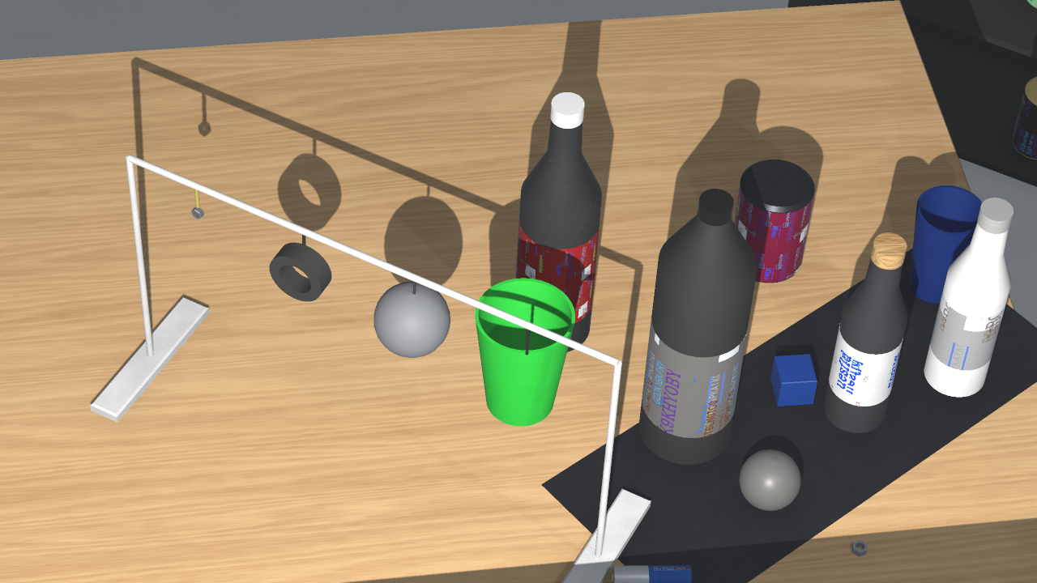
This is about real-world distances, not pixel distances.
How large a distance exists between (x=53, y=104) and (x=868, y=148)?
87.0 centimetres

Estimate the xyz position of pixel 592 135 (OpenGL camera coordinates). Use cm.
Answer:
(7.9, 16.6, -264.4)

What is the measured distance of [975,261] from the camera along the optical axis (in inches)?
90.56

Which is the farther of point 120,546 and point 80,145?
point 80,145

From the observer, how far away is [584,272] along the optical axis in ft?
7.749

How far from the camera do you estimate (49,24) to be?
381.9 cm

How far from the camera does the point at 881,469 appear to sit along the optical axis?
2.353m

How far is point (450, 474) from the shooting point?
7.641ft

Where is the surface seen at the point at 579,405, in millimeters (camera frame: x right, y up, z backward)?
(59, -110, -2392)

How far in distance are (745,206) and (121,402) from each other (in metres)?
0.635

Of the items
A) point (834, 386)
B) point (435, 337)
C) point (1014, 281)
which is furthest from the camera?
point (1014, 281)

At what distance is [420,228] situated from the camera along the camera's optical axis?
8.340ft

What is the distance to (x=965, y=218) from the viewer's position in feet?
8.101

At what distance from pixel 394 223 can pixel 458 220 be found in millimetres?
66

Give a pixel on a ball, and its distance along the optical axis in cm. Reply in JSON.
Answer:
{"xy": [411, 320], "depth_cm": 212.4}

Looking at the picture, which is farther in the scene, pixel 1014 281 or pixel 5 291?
pixel 1014 281

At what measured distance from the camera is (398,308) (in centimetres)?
212.7

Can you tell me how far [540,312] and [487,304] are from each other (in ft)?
0.339
